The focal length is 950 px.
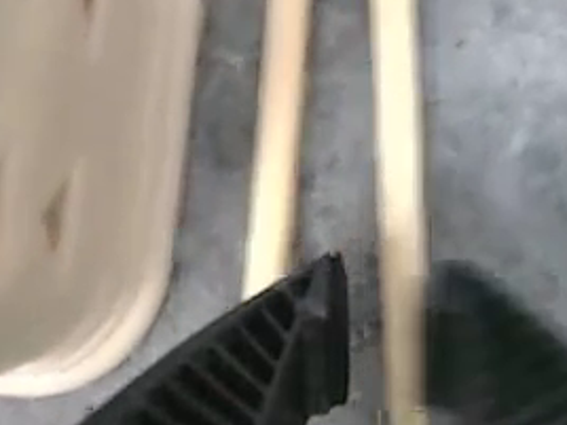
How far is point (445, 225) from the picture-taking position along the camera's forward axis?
0.428 ft

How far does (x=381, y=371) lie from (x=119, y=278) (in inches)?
1.45

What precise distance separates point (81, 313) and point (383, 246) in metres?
0.040

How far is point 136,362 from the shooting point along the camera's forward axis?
13.6 cm

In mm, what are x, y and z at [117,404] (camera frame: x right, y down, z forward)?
(-17, 19, 102)

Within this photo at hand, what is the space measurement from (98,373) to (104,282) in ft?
0.054

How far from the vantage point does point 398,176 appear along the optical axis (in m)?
0.131

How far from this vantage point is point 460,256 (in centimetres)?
13.0

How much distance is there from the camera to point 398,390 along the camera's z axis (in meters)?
0.129

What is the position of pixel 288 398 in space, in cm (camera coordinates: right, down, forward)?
(0.1, 2.1, 11.0)

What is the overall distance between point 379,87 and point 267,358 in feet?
0.143

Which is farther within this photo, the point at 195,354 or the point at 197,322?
the point at 197,322

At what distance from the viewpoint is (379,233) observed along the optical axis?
13.2cm

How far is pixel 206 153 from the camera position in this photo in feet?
0.453

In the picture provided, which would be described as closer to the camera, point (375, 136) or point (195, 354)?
point (195, 354)

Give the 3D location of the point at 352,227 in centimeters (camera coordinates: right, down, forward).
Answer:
(0.9, 0.2, 13.3)

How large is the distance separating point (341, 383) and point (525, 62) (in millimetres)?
51

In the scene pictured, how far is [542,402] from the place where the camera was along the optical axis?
0.326ft

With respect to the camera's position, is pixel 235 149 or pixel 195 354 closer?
pixel 195 354

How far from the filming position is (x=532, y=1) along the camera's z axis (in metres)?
0.132
